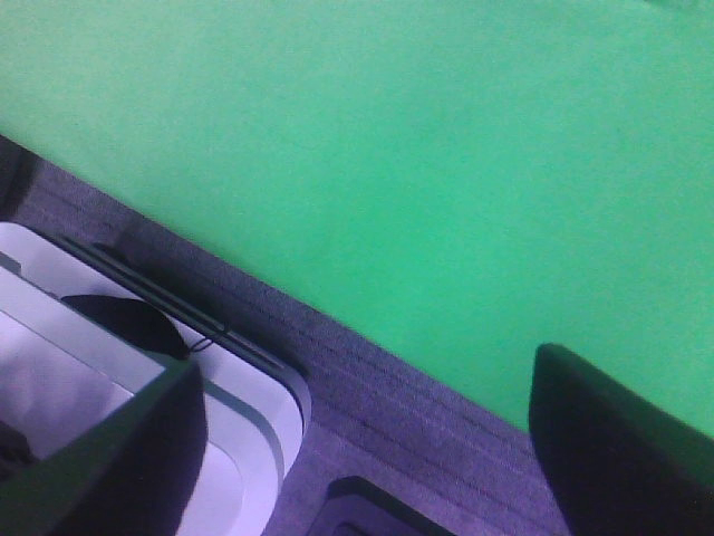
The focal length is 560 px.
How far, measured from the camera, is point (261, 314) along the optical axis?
3.236ft

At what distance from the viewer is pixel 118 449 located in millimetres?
82

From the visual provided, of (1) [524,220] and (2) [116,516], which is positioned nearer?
(2) [116,516]

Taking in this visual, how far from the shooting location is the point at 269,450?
0.528 m

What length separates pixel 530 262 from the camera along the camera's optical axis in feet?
0.984

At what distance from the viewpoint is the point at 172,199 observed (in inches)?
12.20

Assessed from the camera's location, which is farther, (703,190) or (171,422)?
(703,190)

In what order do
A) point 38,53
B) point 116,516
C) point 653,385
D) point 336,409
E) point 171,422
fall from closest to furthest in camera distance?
point 116,516 < point 171,422 < point 653,385 < point 38,53 < point 336,409

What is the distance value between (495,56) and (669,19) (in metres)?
0.096

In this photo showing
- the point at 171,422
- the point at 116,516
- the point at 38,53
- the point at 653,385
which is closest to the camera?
the point at 116,516

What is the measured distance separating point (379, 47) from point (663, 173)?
0.168 metres

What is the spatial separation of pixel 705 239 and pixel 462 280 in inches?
5.10

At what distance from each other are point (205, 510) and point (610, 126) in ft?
1.460

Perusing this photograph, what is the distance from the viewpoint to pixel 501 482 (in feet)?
3.217

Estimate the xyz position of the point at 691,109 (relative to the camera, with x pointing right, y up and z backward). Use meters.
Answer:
(0.180, 0.074, -0.304)

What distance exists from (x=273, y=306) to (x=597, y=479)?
91.5 centimetres

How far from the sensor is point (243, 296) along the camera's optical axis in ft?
3.233

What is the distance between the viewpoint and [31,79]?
0.318 meters

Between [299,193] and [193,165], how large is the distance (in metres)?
0.061

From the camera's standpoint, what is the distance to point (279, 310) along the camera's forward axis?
985 millimetres

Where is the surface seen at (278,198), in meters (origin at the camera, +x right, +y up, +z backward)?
(-0.044, 0.027, -0.308)

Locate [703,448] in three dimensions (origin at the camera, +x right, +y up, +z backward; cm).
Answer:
(4.8, -2.8, -7.9)

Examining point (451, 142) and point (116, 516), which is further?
point (451, 142)
